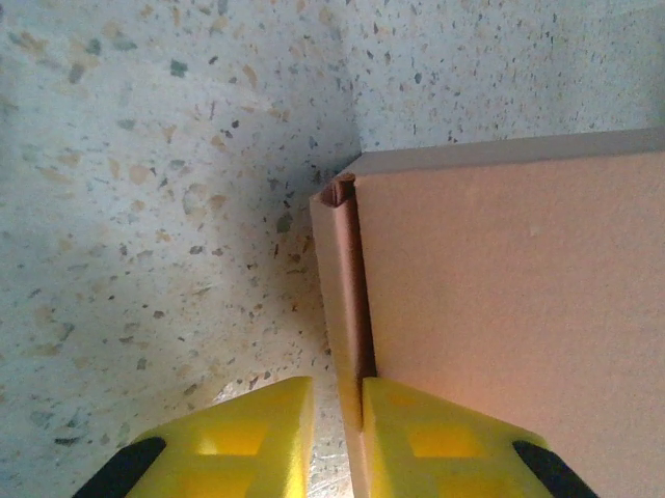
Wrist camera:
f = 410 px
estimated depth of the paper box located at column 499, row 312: 0.086 m
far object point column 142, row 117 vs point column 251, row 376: Point column 251, row 376
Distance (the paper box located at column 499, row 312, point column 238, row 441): 0.058 m
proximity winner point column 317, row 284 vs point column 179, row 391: Point column 179, row 391
